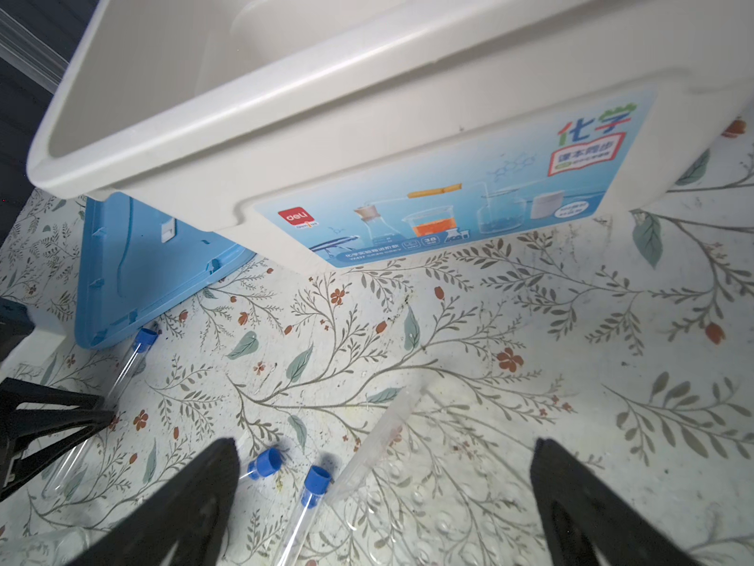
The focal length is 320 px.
If I rotate the picture 270 degrees clockwise, is the gripper below or above the test tube at [143, 343]? above
If the test tube at [143, 343] were slid straight toward the blue plastic lid at [268, 462], would it move right or left across the image? right
Cropping in from just one edge, from which edge, top or bottom, would the blue plastic lid at [268, 462] survive longer than the test tube at [143, 343]? top
